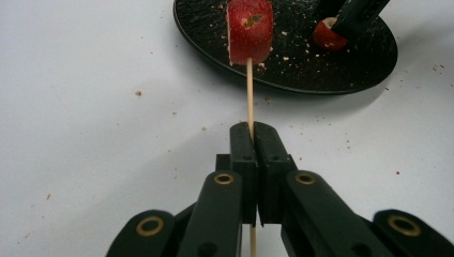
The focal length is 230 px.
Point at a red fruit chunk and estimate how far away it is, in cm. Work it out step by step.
Pixel: (250, 13)
Endpoints: (228, 32), (272, 32)
Size in pixels = 272 - 228 = 44 px
Actual size ≈ 1.7 cm
Distance from the camera = focal length * actual size / size in pixels = 230 * 1.7 / 44 = 8.9 cm
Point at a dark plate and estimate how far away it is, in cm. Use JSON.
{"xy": [304, 70], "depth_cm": 19.0}
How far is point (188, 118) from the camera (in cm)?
16.2
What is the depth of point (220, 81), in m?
0.19
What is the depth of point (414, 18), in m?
0.30
